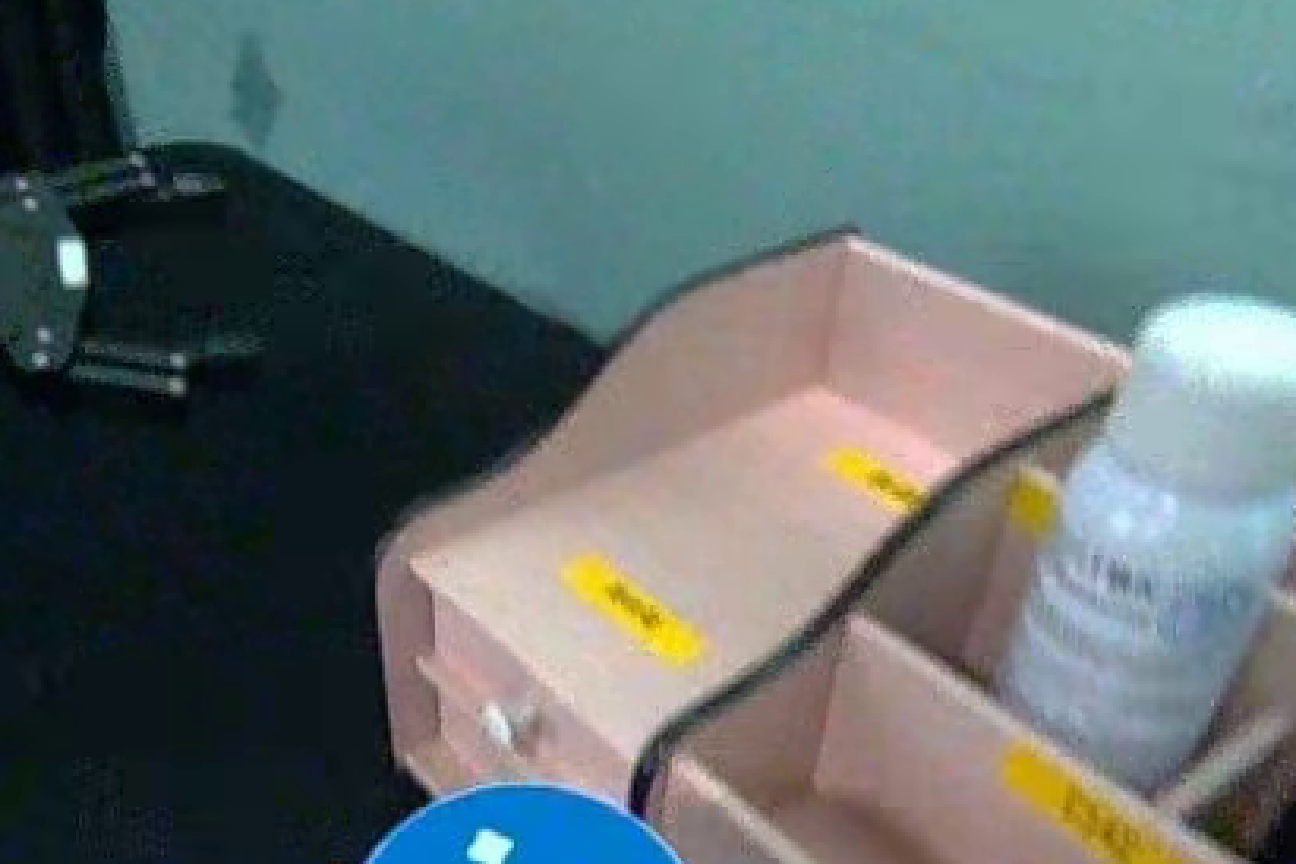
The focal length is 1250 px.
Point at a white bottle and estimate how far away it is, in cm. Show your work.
Pixel: (1180, 512)
Edges: (1073, 749), (1275, 308)
Size in pixels = sqrt((1275 - 1073)^2 + (749 - 308)^2) = 485 px
Actual size ≈ 9.9 cm
Distance from the camera = focal length * actual size / size in pixels = 1250 * 9.9 / 485 = 25.5 cm
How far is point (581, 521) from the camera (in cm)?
37.5
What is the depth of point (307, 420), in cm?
58.7
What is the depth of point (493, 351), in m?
0.635
